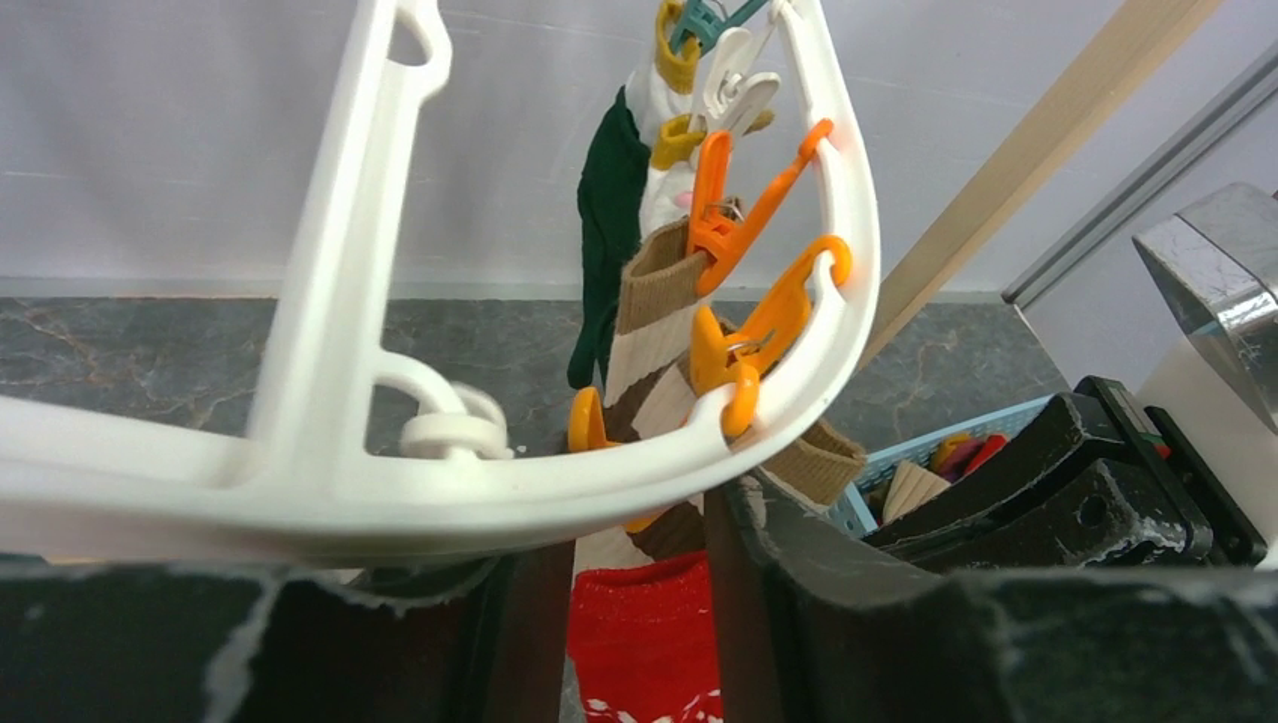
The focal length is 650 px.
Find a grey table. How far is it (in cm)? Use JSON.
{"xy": [181, 347], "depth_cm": 47.6}
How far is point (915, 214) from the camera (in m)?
0.67
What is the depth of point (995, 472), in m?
0.18
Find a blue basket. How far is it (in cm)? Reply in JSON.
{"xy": [904, 452], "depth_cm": 51.7}
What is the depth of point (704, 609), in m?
0.20
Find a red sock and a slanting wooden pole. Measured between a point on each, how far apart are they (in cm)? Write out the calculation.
Red sock: at (648, 655), depth ≈ 22.2 cm
Slanting wooden pole: at (1040, 151), depth ≈ 28.3 cm
Offset in the image plane ≈ 25.8 cm
Depth offset = 28.3 − 22.2 = 6.1 cm
Straight-line distance = √(offset in the image plane² + depth offset²) = √(25.8² + 6.1²) = 26.5 cm
